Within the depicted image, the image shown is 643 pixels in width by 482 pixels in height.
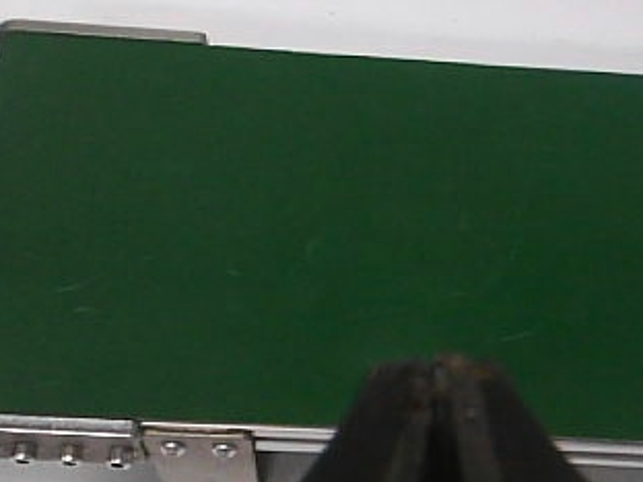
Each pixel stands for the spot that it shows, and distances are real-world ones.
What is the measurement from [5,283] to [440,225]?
5.66 inches

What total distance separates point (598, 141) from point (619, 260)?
51mm

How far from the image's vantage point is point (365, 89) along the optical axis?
0.38 metres

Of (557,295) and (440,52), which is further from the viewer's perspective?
(440,52)

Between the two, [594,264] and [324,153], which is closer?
[594,264]

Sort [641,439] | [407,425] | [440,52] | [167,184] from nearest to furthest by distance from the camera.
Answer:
[407,425]
[641,439]
[167,184]
[440,52]

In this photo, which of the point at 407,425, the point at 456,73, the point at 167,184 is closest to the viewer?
the point at 407,425

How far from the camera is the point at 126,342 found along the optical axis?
33.1cm

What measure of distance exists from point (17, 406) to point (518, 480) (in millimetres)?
262

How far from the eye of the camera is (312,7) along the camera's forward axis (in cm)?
48.9

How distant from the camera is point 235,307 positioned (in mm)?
337

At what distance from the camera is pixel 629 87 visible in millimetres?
381

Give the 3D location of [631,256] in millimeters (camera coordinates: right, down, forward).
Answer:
(108, 6, 345)

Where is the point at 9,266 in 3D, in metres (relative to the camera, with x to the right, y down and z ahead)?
(-0.101, 0.008, 0.345)

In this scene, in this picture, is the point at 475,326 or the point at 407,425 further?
the point at 475,326

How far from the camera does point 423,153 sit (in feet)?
1.20

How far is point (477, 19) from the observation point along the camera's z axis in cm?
48.7

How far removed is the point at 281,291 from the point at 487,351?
71 mm

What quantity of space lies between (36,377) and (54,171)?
0.08 metres

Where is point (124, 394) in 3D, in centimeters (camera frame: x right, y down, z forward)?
(-6.0, 4.7, 32.2)

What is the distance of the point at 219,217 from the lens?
354 millimetres

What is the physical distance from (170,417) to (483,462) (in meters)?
0.24

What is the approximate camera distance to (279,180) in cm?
36.2
